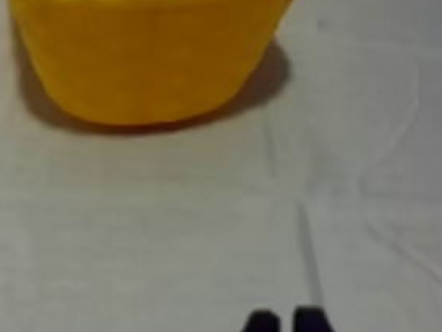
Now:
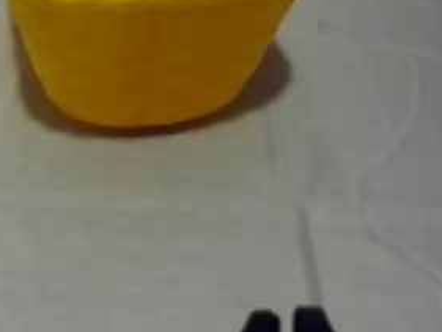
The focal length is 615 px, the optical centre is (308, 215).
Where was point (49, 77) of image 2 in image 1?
[49, 75]
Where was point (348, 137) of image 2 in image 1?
[348, 135]
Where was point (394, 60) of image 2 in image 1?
[393, 59]
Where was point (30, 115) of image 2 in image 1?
[30, 113]
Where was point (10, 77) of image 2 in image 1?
[9, 75]
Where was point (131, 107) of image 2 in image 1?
[130, 105]
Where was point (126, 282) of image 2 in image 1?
[126, 280]
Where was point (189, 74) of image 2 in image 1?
[189, 72]
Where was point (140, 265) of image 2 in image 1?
[140, 262]
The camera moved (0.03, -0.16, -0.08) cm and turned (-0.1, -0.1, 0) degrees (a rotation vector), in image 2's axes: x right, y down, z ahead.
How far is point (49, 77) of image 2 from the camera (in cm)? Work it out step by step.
Match in image 1: (49, 75)
Lens distortion: too large to triangulate
Depth ~ 31.4 cm
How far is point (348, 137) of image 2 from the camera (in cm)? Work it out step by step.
Match in image 1: (348, 135)
Lens distortion: small
Corrected for the turn = (348, 135) rotated by (0.1, 0.1, 0) degrees = (349, 134)
Shift in y = 134 - 137 = -3 px, too small to triangulate
Depth ~ 39.4 cm
